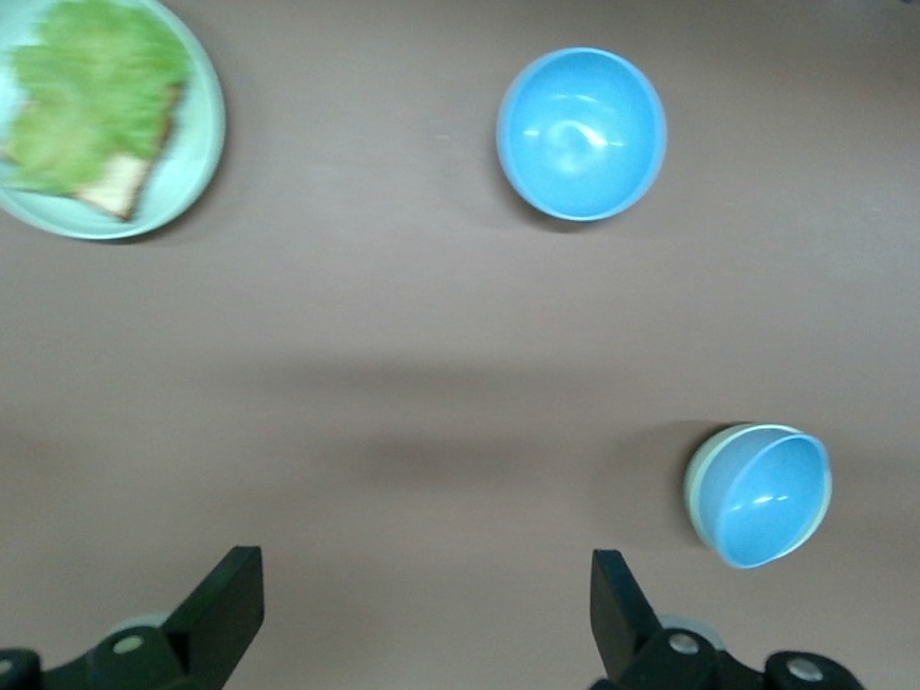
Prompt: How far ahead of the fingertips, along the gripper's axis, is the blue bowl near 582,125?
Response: ~0.342 meters.

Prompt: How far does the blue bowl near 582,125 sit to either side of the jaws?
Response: Right: 0.113 meters.

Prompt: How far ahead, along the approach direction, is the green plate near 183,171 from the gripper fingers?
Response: ~0.310 meters.

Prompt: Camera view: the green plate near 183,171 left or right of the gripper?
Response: Left.

